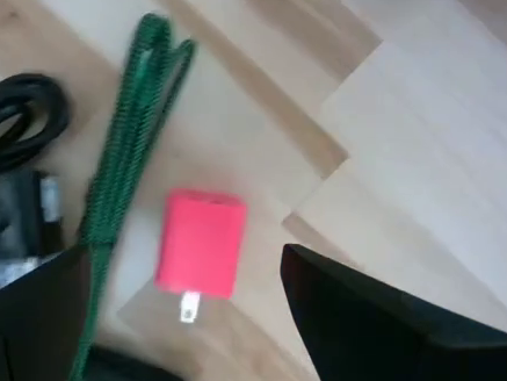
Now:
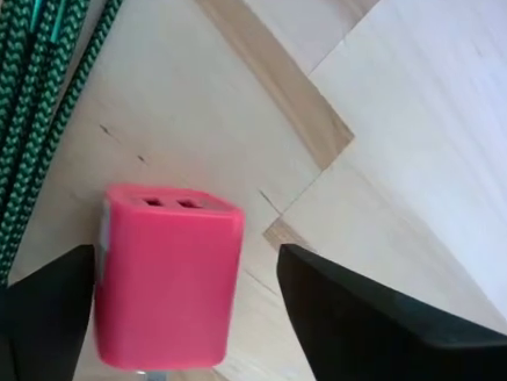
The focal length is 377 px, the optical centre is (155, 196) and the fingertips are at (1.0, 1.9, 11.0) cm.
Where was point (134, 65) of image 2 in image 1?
[193, 115]
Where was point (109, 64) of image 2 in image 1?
[178, 115]
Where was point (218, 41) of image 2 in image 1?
[245, 96]
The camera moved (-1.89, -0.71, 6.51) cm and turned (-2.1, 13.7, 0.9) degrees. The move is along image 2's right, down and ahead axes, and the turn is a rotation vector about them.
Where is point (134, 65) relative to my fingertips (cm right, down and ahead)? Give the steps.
Match in image 1: (193, 115)
Lens distortion: small
Corrected for the turn = (193, 115) rotated by (2.1, -13.7, -0.9) degrees = (101, 100)
Disparity in y = 100 − 65 = 35 px
Pixels from centre = 100 − 196 = -96 px
Depth = (focal length × move down − pixels from centre × move ahead) / disparity = (377 × (-0.71) − (-96) × 6.51) / 35 = (-267.67 − (-624.96)) / 35 = 357.29 / 35 = 10.2 cm
Right of the camera = (x − centre x) × depth / focal length = (134 − 155) × 10.2 / 377 = -0.6 cm
Down from the camera = (y − centre y) × depth / focal length = (65 − 196) × 10.2 / 377 = -3.5 cm
From the fingertips = (right, down, depth) − fingertips = (-0.6, -3.5, 10.2) − (1.0, 1.9, 11.0) = (-1.6, -5.4, -0.8) cm
Between the fingers? no
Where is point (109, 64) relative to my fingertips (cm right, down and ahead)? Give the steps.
Match in image 1: (178, 115)
Lens distortion: small
Corrected for the turn = (178, 115) rotated by (2.1, -13.7, -0.9) degrees = (85, 99)
Disparity in y = 99 − 64 = 35 px
Pixels from centre = 99 − 196 = -97 px
Depth = (focal length × move down − pixels from centre × move ahead) / disparity = (377 × (-0.71) − (-97) × 6.51) / 35 = (-267.67 − (-631.47)) / 35 = 363.8 / 35 = 10.4 cm
Right of the camera = (x − centre x) × depth / focal length = (109 − 155) × 10.4 / 377 = -1.3 cm
Down from the camera = (y − centre y) × depth / focal length = (64 − 196) × 10.4 / 377 = -3.6 cm
From the fingertips = (right, down, depth) − fingertips = (-1.3, -3.6, 10.4) − (1.0, 1.9, 11.0) = (-2.3, -5.5, -0.6) cm
Between the fingers? no
